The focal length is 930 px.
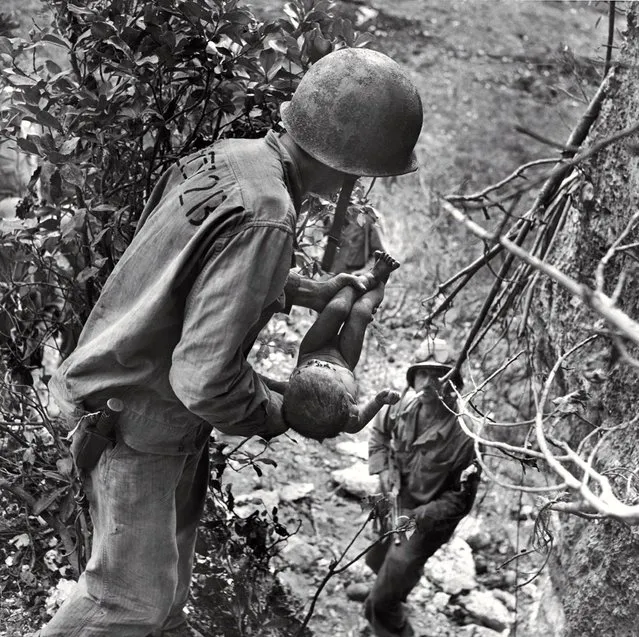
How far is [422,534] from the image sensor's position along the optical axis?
572cm

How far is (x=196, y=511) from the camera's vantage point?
3.67 meters

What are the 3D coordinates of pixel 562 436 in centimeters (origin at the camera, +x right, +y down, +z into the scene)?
(143, 69, 550)

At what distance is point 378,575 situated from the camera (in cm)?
596

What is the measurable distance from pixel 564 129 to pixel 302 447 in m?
6.56

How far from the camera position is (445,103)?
12219 millimetres

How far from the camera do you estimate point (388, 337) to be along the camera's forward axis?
8961mm

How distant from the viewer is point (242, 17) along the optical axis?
11.6 feet

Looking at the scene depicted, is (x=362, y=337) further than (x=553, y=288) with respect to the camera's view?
No

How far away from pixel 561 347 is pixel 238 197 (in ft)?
10.4

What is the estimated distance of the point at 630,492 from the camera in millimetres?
3855

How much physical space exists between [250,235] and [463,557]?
4.46 meters

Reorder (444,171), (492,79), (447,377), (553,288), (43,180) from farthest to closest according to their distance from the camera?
(492,79) → (444,171) → (553,288) → (447,377) → (43,180)

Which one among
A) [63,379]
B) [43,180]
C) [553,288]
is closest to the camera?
[63,379]

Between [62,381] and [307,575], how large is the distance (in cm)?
321

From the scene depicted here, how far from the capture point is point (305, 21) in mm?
3889

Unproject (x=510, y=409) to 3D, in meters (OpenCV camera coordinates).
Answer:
(1.51, 0.72, 7.39)

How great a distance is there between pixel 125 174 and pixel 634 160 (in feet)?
8.04

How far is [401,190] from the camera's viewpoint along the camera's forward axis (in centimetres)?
1042

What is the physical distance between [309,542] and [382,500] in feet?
6.72

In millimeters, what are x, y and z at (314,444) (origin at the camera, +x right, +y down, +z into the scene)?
(-40, 1001, 7422)

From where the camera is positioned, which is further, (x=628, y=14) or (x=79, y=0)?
(x=628, y=14)

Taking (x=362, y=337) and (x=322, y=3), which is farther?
(x=322, y=3)
